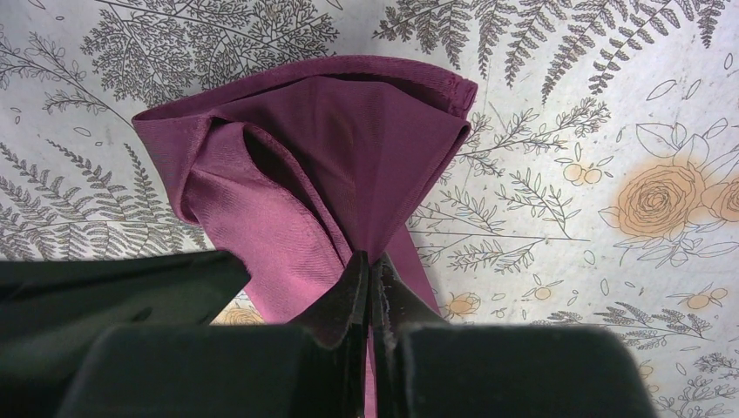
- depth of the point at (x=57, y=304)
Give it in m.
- Its depth is about 0.112 metres.
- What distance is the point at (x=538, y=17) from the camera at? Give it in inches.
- Close to 6.2 inches.
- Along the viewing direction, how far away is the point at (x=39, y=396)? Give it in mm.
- 117 millimetres, roughly.
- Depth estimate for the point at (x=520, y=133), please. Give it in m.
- Its depth is about 0.180 metres.
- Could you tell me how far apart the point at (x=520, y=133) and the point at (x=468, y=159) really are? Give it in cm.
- Around 2.7 centimetres.
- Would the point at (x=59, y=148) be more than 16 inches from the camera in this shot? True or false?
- False
